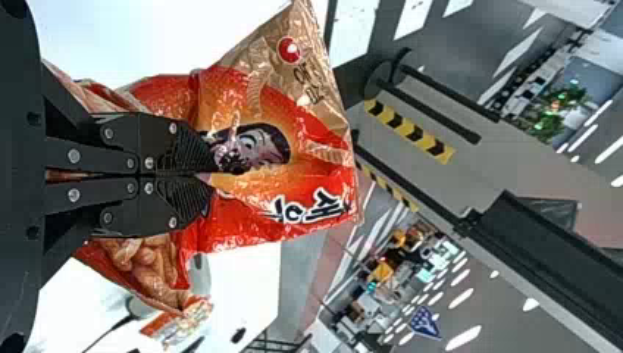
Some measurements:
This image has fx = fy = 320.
The snack bag near (316, 158) appears at a camera distance of 0.8 feet.
The spot at (71, 31) has a depth from the camera of 1.0 feet.
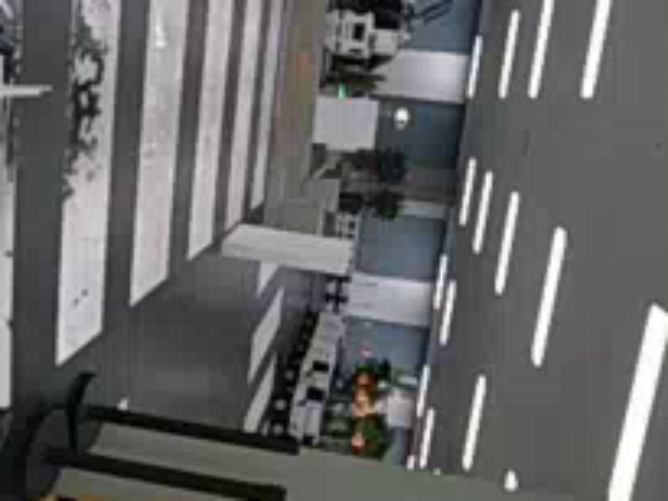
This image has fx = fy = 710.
The spot at (291, 245) appears at a camera distance of 17.4 feet.
The spot at (115, 317) has a depth from the camera of 10.0 feet.
